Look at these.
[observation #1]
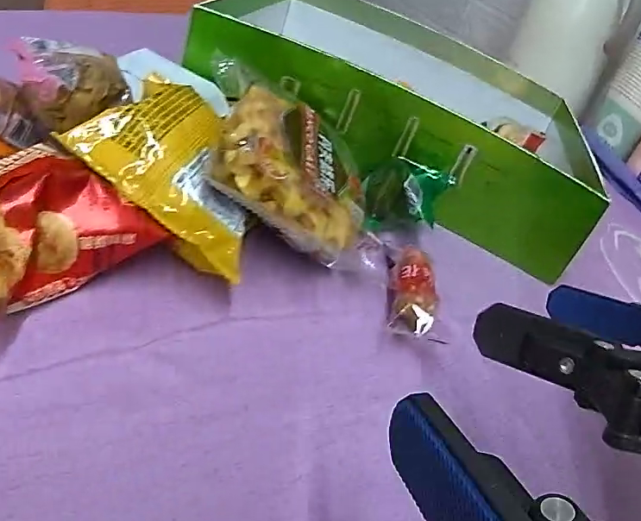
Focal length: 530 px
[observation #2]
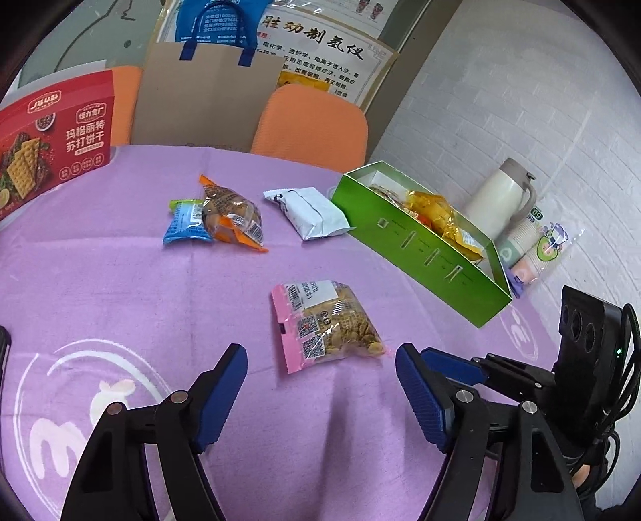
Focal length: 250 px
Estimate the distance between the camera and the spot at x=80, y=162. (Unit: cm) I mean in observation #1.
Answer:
18.4
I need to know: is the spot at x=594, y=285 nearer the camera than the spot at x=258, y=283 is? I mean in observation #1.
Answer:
No
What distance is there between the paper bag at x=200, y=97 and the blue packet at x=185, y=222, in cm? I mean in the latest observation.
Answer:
59.9
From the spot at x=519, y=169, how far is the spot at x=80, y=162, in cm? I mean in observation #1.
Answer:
23.0
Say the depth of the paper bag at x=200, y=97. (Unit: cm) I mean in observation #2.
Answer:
49.3
